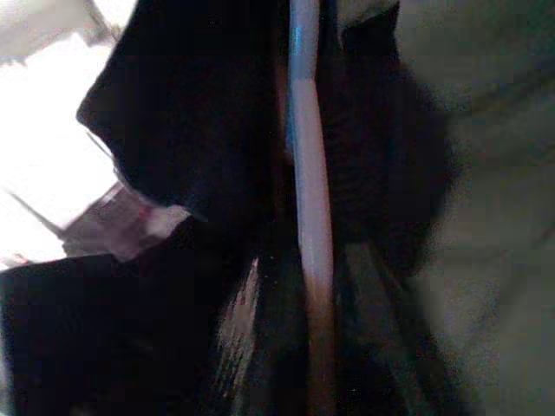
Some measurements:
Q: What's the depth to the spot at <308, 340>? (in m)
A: about 0.066 m
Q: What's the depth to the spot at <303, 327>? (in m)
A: about 0.064 m
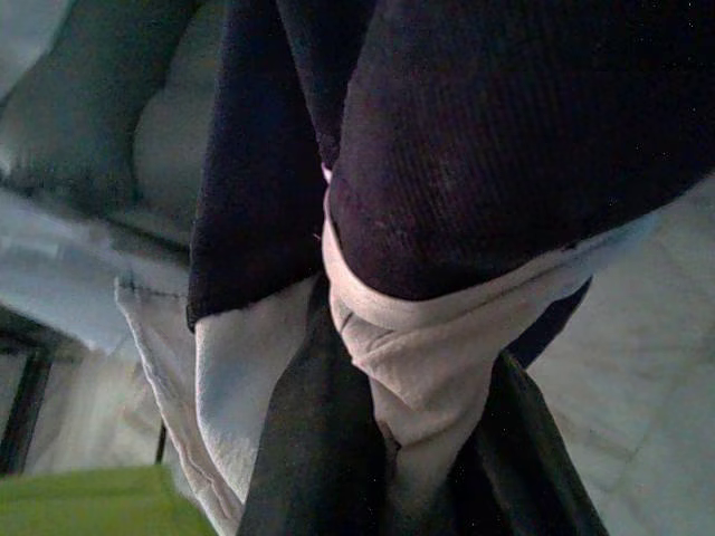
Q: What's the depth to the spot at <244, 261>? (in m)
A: about 0.093 m
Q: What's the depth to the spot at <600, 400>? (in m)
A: about 0.669 m
